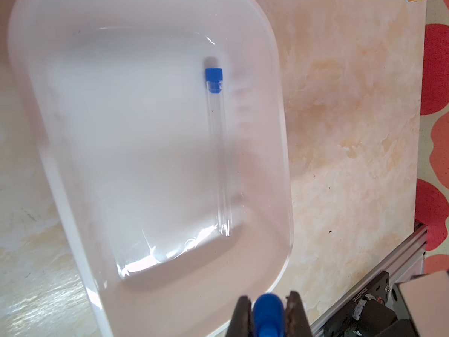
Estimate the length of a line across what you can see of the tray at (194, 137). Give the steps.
Real span ≈ 16.1 cm
Edges: (49, 183), (283, 110)
Apparent span = √((283 − 49)² + (183 − 110)²) = 245 px
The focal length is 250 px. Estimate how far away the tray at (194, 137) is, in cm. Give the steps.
Depth = focal length × real span / apparent span = 250 × 16.1 / 245 = 16.4 cm
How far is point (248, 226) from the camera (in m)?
0.285
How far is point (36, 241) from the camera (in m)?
0.180
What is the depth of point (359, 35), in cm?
37.6
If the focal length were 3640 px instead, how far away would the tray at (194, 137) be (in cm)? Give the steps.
Depth = focal length × real span / apparent span = 3640 × 16.1 / 245 = 239.2 cm
